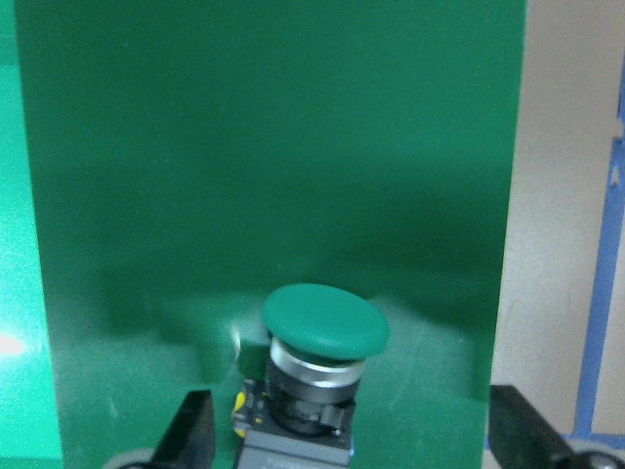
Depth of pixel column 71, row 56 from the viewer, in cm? Around 13.3 cm
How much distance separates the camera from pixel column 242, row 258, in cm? Around 14.5 cm
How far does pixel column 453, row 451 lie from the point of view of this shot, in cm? Around 15.8 cm
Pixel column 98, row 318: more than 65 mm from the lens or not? Yes
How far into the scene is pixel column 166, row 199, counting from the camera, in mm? Around 142 mm
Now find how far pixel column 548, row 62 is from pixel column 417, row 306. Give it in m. Around 0.134 m
